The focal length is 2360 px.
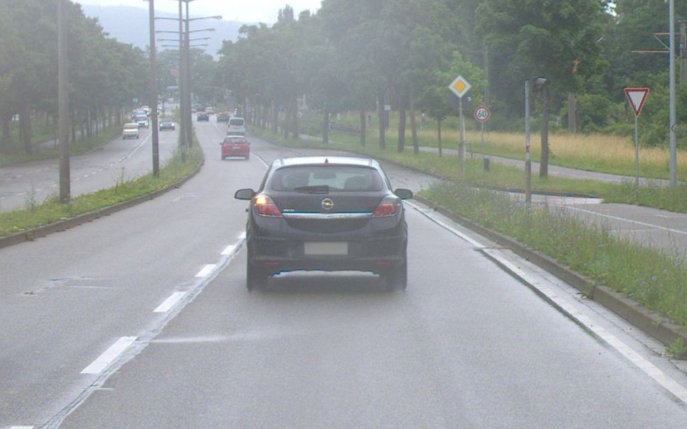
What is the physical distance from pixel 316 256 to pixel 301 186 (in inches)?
28.5

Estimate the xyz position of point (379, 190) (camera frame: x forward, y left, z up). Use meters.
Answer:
(23.72, -0.37, 0.24)

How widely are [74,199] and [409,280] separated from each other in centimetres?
2417

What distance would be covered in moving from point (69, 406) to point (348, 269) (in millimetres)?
10585

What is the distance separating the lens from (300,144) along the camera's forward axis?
23.8 m

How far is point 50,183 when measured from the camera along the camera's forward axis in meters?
46.1

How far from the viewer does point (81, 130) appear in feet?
169

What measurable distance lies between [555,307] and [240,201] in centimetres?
395

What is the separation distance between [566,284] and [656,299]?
4.19 meters

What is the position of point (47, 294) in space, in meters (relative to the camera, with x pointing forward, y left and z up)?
(22.94, 2.86, -0.77)

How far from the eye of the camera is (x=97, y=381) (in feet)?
48.5

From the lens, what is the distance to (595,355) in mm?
16864

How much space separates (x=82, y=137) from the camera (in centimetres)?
5142

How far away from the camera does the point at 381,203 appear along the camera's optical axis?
23709 millimetres

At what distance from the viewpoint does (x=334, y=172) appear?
23.9 meters

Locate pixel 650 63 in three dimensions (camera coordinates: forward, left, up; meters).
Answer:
(60.33, -7.90, 3.85)

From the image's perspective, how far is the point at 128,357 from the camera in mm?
16526

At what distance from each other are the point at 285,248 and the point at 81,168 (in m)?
28.3
